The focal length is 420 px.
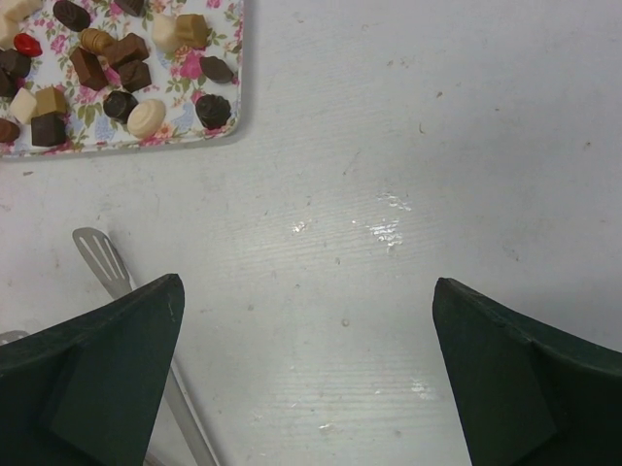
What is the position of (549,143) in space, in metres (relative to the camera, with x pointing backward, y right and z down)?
(-0.287, 0.165, -0.062)

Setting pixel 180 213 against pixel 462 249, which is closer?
pixel 462 249

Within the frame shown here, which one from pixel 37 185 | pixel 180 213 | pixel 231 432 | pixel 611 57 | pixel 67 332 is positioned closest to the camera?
pixel 67 332

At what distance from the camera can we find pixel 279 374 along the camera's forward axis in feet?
1.086

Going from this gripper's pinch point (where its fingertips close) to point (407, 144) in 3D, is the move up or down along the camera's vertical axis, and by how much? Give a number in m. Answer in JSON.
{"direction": "up", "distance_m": 0.085}

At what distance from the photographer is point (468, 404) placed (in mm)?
115

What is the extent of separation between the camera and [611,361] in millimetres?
74

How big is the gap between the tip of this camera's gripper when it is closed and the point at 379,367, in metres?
0.187

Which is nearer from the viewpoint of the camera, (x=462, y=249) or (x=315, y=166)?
(x=462, y=249)

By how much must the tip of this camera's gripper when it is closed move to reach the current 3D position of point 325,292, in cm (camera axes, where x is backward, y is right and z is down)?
(-17.6, 1.2, 2.8)

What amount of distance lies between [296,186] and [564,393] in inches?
11.03

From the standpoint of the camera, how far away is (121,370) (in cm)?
10.2

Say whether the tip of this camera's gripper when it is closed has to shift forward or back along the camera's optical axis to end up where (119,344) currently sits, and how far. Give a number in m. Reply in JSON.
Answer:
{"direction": "back", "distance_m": 0.049}

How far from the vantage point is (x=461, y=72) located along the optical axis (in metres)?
0.308

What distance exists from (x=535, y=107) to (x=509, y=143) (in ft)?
0.100

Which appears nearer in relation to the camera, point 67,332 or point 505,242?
point 67,332

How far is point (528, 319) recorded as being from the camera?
0.100m

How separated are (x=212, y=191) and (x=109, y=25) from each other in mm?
198

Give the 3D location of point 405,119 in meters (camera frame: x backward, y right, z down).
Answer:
(-0.317, 0.072, -0.085)

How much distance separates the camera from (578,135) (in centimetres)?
28.3

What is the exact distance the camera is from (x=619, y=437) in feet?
0.193

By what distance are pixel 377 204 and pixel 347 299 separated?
0.075 metres

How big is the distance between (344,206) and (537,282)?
0.477 feet

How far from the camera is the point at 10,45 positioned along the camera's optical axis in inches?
16.78

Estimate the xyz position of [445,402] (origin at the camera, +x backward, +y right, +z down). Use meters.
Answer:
(-0.294, 0.095, 0.119)

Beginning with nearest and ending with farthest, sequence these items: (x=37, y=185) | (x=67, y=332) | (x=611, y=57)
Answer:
(x=67, y=332), (x=611, y=57), (x=37, y=185)

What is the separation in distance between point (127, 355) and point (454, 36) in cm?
31.2
